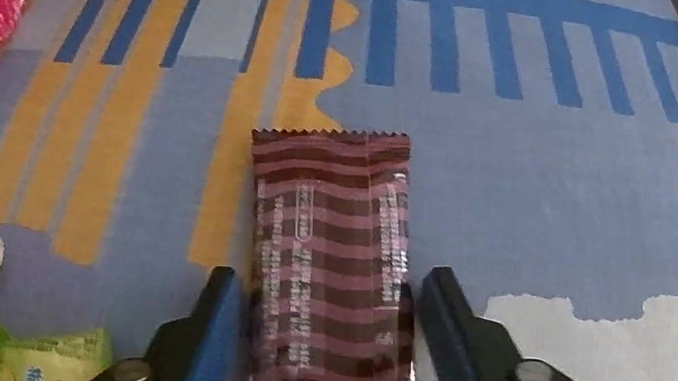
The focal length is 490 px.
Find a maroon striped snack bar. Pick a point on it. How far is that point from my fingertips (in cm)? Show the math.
Where the fingertips would meet: pixel (336, 283), depth ≈ 12.9 cm
Maroon striped snack bar: pixel (331, 312), depth ≈ 11.5 cm
Forward = object depth - fingertip depth = 11.5 - 12.9 = -1.4 cm
Right of the fingertips ≈ -0.1 cm
Down from the fingertips ≈ 0.4 cm
Straight-line distance = √(forward² + right² + down²) = √((-1.4)² + (-0.1)² + 0.4²) = 1.5 cm
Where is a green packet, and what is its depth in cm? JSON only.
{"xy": [41, 365], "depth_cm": 9.9}
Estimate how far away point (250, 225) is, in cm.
13.6
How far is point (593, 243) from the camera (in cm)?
13.2
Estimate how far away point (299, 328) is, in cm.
11.3
